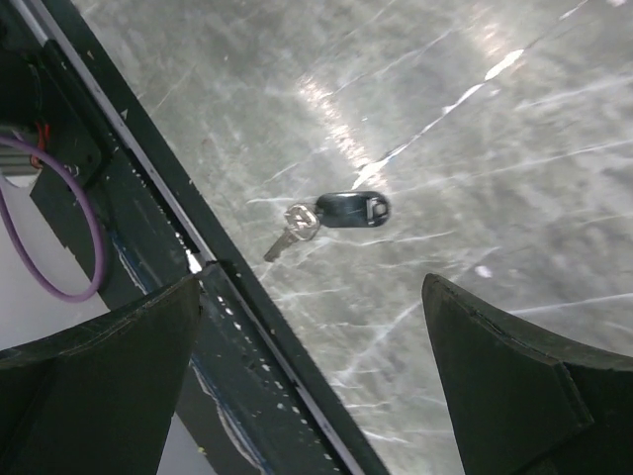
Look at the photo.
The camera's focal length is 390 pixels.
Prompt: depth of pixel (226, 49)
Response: In this image, the depth of pixel (226, 49) is roughly 261 millimeters.

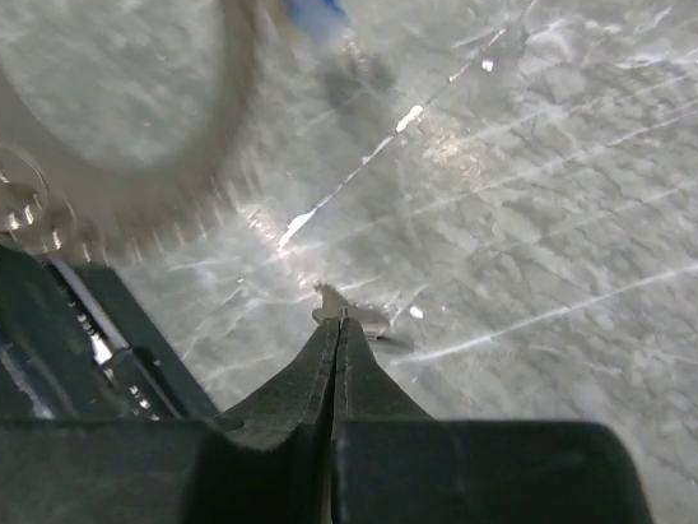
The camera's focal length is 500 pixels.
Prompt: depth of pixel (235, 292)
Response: In this image, the depth of pixel (235, 292) is roughly 311 millimeters.

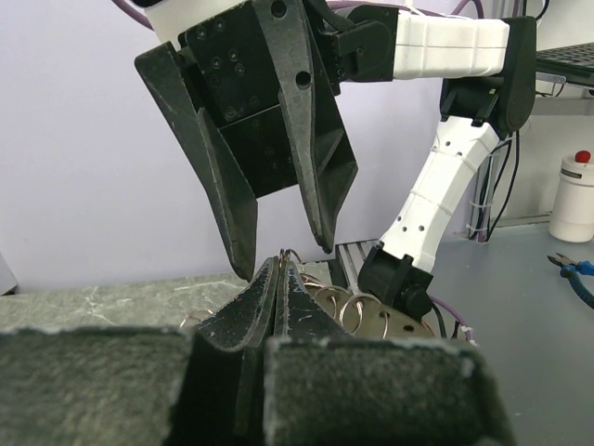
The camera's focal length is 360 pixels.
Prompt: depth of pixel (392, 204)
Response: In this image, the depth of pixel (392, 204) is roughly 777 millimeters.

